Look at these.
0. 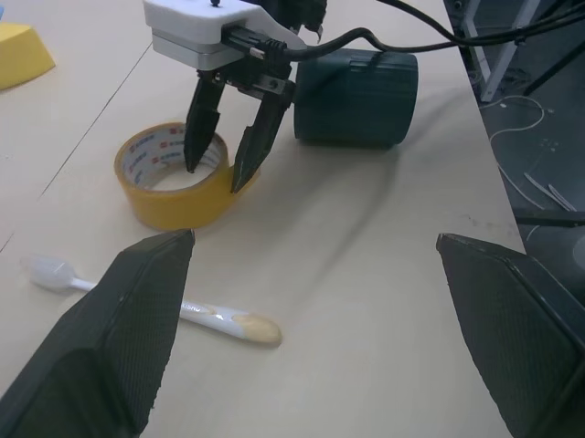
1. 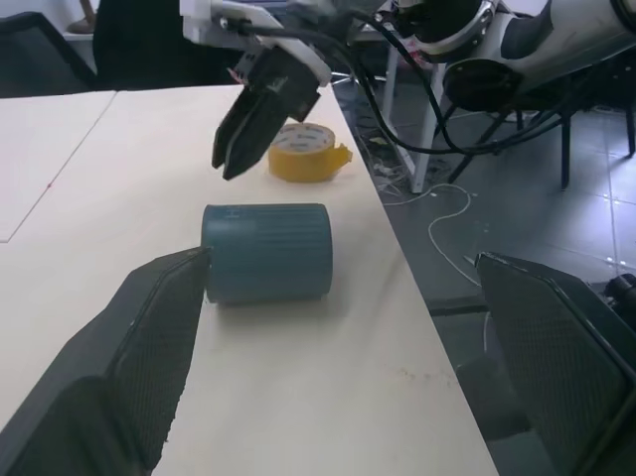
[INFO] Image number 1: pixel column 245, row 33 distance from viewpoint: 26.7 cm.
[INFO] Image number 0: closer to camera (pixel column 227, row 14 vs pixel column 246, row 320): Pixel column 227, row 14.
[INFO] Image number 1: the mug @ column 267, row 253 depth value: 29.7 cm.
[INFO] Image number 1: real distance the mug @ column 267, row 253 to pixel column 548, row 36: 29.0 cm.
